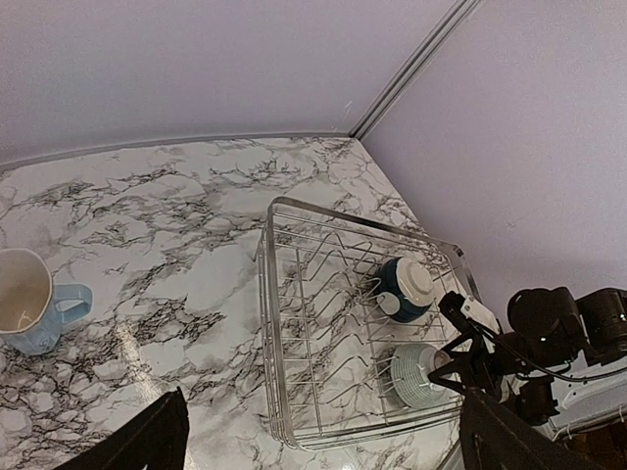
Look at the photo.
I need the light blue mug at (33, 286) at the dish rack at (329, 342). Do I move it left or right in the picture?
right
Would going 30 cm forward take the gripper's fingertips beyond the light blue mug at (33, 286)? Yes or no?
yes
Using the light blue mug at (33, 286) as the baseline, is the dish rack at (329, 342) closer to the camera or farther from it?
farther
